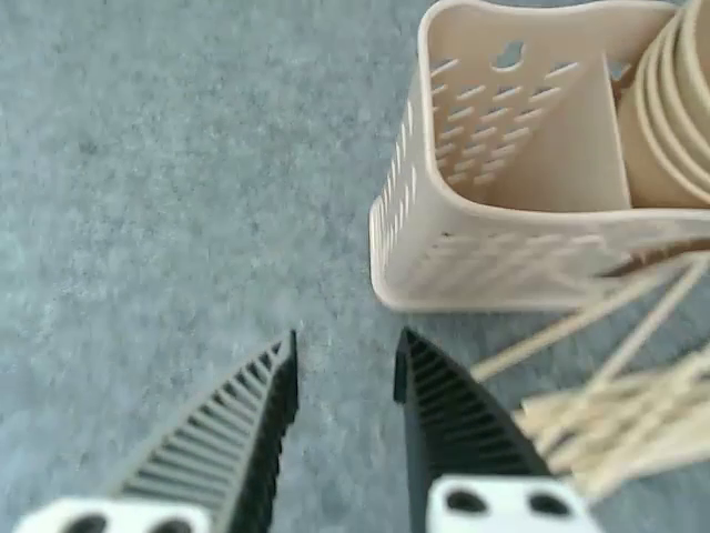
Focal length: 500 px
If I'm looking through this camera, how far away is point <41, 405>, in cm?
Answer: 26 centimeters
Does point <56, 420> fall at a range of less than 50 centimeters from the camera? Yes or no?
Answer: yes
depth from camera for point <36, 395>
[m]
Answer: 0.26 meters
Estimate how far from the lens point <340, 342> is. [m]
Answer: 0.27 meters
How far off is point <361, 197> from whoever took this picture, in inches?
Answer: 11 inches
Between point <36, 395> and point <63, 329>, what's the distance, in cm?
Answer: 4 centimeters
